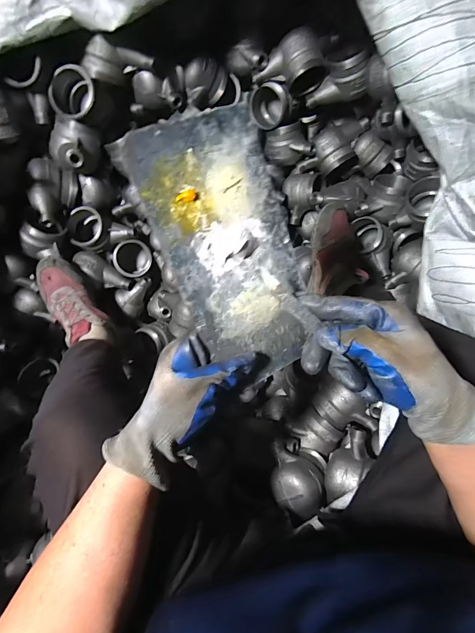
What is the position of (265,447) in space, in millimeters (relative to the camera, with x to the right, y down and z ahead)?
(49, 228, 575)

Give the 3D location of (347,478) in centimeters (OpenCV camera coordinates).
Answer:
(16.1, 23.7, 48.5)

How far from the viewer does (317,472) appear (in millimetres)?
525

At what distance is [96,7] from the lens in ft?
1.47

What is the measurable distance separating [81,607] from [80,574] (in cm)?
2.1

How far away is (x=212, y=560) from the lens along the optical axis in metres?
0.35

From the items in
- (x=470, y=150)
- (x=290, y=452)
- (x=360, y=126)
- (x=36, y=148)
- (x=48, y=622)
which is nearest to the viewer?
(x=48, y=622)

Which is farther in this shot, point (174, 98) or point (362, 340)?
point (174, 98)

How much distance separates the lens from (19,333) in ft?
2.16

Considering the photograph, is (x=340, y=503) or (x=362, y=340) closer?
(x=362, y=340)

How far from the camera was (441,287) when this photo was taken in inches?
19.47

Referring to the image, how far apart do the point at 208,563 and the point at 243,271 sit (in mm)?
300

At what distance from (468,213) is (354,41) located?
37.4cm

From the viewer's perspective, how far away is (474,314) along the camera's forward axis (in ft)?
1.45

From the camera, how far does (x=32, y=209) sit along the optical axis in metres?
0.60

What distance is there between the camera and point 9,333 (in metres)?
0.64

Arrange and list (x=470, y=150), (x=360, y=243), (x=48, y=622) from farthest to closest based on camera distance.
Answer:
(x=360, y=243), (x=470, y=150), (x=48, y=622)

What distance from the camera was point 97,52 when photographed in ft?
1.71

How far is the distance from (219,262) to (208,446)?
471 mm

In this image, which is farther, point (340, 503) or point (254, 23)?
point (254, 23)

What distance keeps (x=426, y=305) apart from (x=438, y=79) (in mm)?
304

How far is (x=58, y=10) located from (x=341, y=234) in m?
0.56

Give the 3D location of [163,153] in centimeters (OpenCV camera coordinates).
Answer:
(-5.9, -12.9, 26.2)
